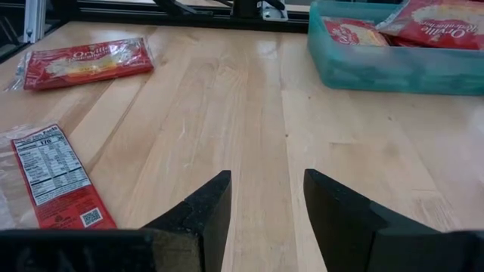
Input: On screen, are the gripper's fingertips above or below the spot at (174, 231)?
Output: In the photo, the gripper's fingertips are above the spot at (174, 231).
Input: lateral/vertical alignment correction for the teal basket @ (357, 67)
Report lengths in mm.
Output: 131 millimeters to the right and 31 millimeters up, roughly.
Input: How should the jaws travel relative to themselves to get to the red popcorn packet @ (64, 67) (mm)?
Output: 260 millimeters to the left, 28 millimeters up and 253 millimeters forward in the gripper frame.
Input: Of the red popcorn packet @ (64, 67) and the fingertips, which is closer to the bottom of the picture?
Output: The fingertips are closer to the bottom edge than the red popcorn packet @ (64, 67).
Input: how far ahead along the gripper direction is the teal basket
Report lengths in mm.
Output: Roughly 217 millimeters.
